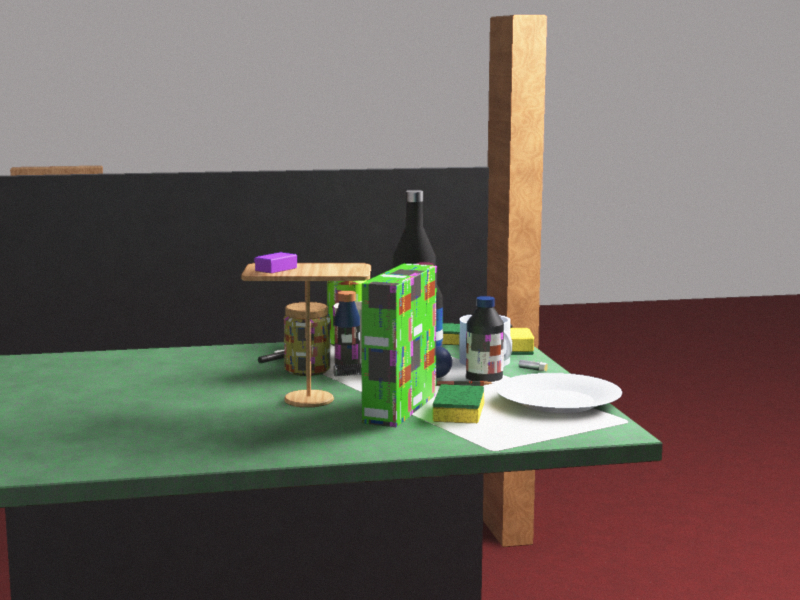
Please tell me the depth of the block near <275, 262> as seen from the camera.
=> 1.89m
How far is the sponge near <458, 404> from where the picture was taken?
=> 1.85m
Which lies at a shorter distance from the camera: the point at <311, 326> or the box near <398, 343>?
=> the box near <398, 343>
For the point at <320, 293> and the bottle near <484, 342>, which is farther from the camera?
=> the point at <320, 293>
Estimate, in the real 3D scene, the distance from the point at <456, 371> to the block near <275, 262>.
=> 0.42m
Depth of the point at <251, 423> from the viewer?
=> 1.85m
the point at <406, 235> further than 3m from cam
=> no
